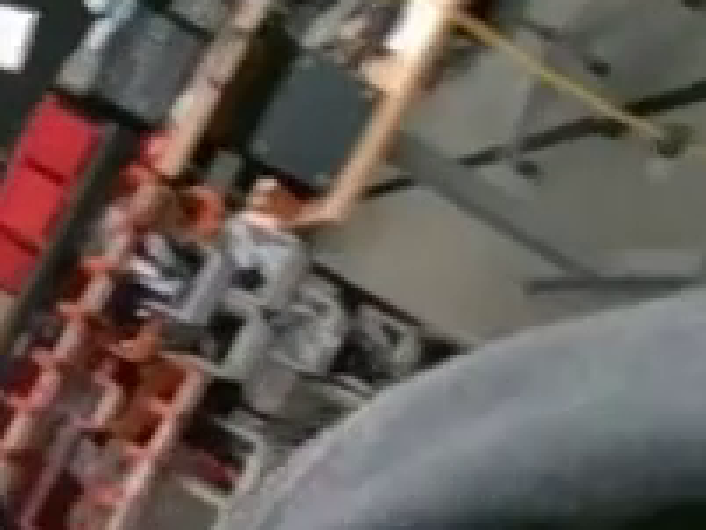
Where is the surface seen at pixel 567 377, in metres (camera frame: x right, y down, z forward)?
(0.017, 0.010, 0.101)

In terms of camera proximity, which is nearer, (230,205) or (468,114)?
(230,205)

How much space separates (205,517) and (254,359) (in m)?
0.344

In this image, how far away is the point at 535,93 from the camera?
3.635m

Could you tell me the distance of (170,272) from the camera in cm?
226.9

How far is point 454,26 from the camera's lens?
8.010 ft

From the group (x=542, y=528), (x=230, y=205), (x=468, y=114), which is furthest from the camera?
(x=468, y=114)

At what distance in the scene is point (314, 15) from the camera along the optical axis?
3.068 m

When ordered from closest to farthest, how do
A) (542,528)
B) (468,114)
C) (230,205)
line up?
1. (542,528)
2. (230,205)
3. (468,114)

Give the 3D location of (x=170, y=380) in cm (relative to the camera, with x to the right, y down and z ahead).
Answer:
(-37.3, 23.5, 231.6)

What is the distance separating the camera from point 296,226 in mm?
2455

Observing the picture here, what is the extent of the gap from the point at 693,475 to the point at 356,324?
2.307 m

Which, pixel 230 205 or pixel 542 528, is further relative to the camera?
pixel 230 205

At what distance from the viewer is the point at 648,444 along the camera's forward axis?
0.322ft

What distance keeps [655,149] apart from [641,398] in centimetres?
303.2

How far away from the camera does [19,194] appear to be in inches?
87.21

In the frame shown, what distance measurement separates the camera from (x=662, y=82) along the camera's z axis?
3.187 m

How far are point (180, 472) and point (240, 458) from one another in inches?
5.04

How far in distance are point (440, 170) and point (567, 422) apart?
2.669m

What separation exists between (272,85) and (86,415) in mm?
767

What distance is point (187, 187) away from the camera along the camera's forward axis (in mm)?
2434

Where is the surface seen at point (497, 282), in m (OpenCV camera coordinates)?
(0.377, 0.059, 3.384)
